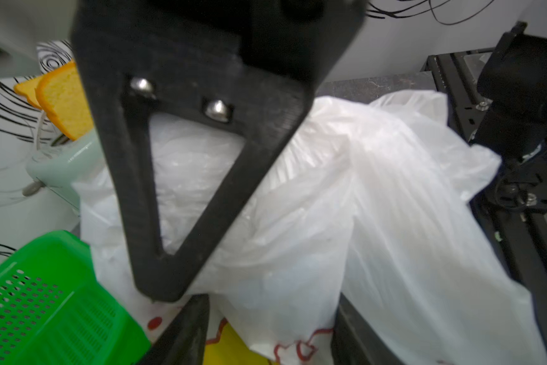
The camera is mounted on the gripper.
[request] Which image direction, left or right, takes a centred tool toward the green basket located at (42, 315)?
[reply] left
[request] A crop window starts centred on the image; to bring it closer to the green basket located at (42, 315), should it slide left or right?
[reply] left
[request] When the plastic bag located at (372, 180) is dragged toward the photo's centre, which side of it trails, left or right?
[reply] right
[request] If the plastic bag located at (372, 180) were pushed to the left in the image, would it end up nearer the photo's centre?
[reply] yes
